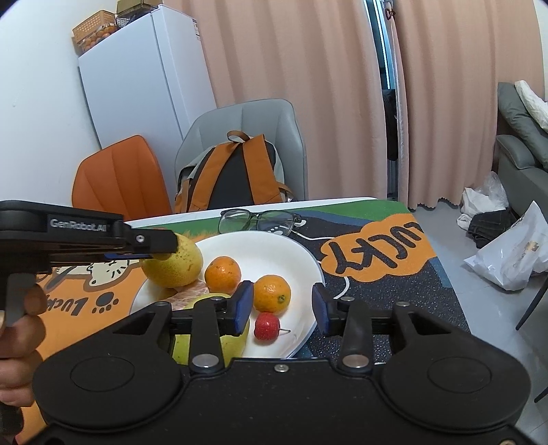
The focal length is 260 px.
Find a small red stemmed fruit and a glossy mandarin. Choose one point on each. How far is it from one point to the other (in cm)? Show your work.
Small red stemmed fruit: at (266, 326), depth ≈ 21.0 cm
Glossy mandarin: at (272, 293), depth ≈ 22.7 cm
Offset in the image plane ≈ 2.6 cm
Depth offset = 22.7 - 21.0 = 1.7 cm
Straight-line distance = √(offset in the image plane² + depth offset²) = √(2.6² + 1.7²) = 3.1 cm
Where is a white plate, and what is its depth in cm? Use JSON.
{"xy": [301, 260], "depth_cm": 26.1}
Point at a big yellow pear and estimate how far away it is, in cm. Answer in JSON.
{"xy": [173, 265], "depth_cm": 24.0}
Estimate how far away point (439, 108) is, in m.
1.17
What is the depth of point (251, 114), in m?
0.78
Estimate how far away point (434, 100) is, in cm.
115.5
